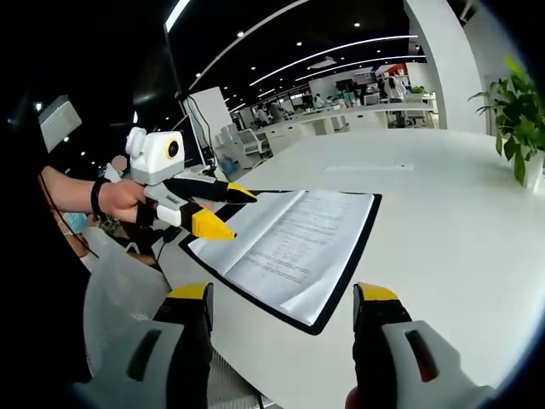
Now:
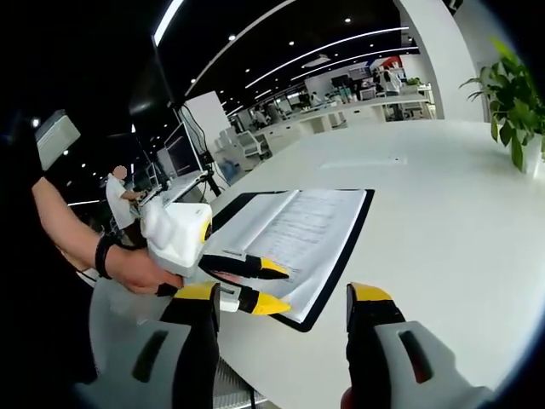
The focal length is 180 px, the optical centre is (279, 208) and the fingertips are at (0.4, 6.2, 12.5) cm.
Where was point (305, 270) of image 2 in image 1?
[314, 271]
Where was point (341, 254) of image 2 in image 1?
[350, 256]
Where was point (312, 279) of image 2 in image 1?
[321, 280]
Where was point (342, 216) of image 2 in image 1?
[351, 219]
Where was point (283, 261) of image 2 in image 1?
[290, 260]
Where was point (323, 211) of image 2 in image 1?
[331, 213]
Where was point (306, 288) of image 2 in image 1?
[316, 289]
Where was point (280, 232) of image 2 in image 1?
[287, 231]
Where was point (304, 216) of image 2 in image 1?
[312, 216]
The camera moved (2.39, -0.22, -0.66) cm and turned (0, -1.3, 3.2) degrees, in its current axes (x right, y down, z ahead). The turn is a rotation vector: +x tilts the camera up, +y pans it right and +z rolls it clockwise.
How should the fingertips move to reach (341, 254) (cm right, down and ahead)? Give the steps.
In image 1: (350, 256)
Lens distortion: too large to triangulate
Depth by eye ~ 25.9 cm
Right of the camera ~ 9.4 cm
Down from the camera ~ 7.0 cm
Offset = (right, down, depth) - fingertips = (9.4, 7.0, 25.9) - (0.4, 6.2, 12.5) = (9.0, 0.8, 13.4) cm
Is that point where the fingertips would close? no
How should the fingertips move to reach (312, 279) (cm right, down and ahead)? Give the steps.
In image 1: (321, 280)
Lens distortion: too large to triangulate
Depth by eye ~ 23.1 cm
Right of the camera ~ 4.5 cm
Down from the camera ~ 9.7 cm
Offset = (right, down, depth) - fingertips = (4.5, 9.7, 23.1) - (0.4, 6.2, 12.5) = (4.1, 3.5, 10.6) cm
Is that point where the fingertips would close? no
